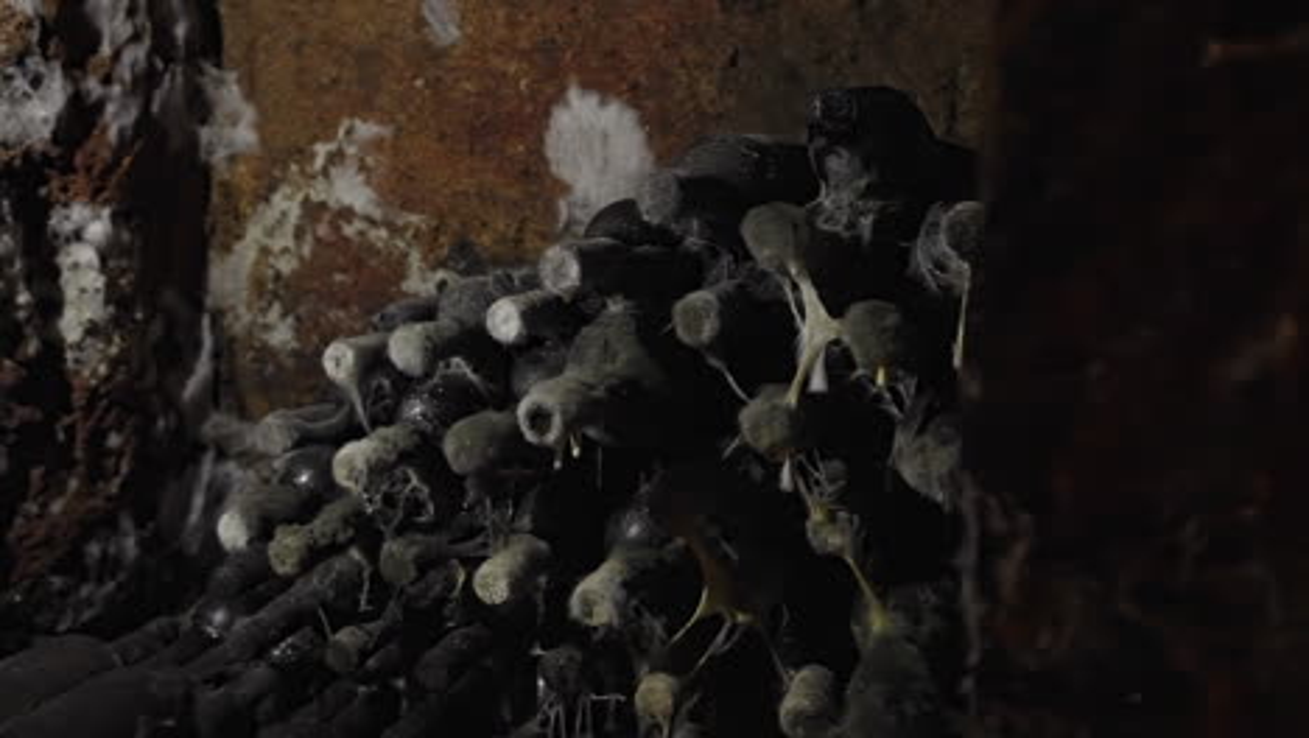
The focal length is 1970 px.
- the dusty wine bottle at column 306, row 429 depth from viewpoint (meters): 1.31
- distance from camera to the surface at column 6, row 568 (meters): 1.42
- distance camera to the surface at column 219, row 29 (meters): 1.49
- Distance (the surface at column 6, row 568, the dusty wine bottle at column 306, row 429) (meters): 0.28
